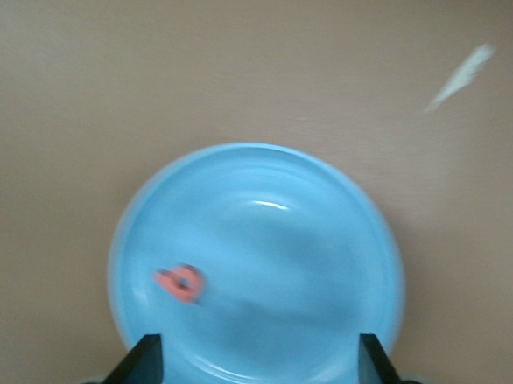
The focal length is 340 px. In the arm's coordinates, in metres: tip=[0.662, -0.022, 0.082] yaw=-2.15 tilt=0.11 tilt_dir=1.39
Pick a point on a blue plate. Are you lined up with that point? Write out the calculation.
Blue plate: at (290, 246)
Where the gripper would land: (280, 283)
Offset right in the picture ≈ 0.007 m
Offset up in the picture ≈ 0.027 m
Picture right, in the arm's axes = (cos(yaw), sin(yaw)) = (cos(-2.15), sin(-2.15)) = (-0.547, -0.837)
Picture up, in the arm's axes = (-sin(yaw), cos(yaw)) = (0.837, -0.547)
Move = offset right × picture right + offset up × picture up = 0.007 × (-0.547, -0.837) + 0.027 × (0.837, -0.547) = (0.019, -0.021) m
New position = tip + move = (0.662, -0.022) + (0.019, -0.021) = (0.681, -0.043) m
Length of the move = √(0.019² + (-0.021)²) = 0.028 m
Lined up (within 0.02 m)? 0.028 ≥ 0.02, so no
